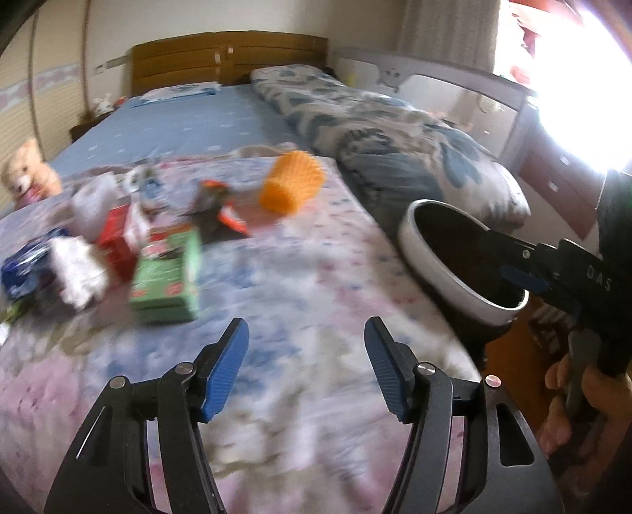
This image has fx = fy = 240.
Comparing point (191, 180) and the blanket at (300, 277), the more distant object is point (191, 180).
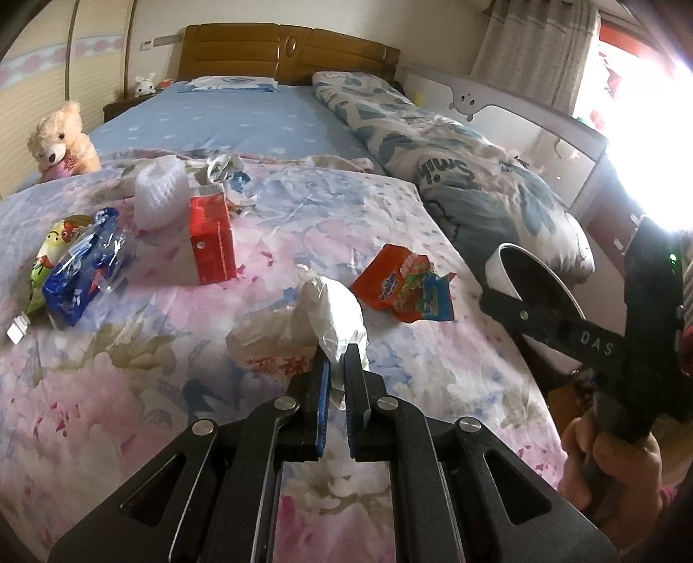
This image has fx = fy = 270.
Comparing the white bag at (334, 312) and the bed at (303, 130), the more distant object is the bed.
